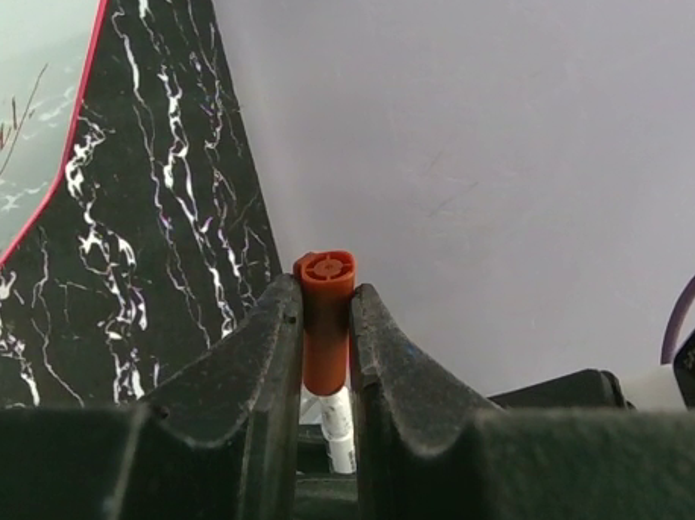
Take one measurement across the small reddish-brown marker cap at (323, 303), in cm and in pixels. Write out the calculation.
Actual size ≈ 3.2 cm
Opposite edges: (323, 252), (323, 394)
Size in the image = 394 - 252 = 142 px
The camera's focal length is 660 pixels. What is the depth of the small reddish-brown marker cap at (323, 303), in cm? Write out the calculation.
Distance from the camera = focal length × actual size / size in the image = 660 × 3.2 / 142 = 14.9 cm
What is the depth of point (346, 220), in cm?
72.6
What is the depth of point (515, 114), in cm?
61.8
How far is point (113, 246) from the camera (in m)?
0.53
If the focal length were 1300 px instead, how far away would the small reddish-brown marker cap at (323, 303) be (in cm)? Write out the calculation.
Distance from the camera = focal length × actual size / size in the image = 1300 × 3.2 / 142 = 29.3 cm
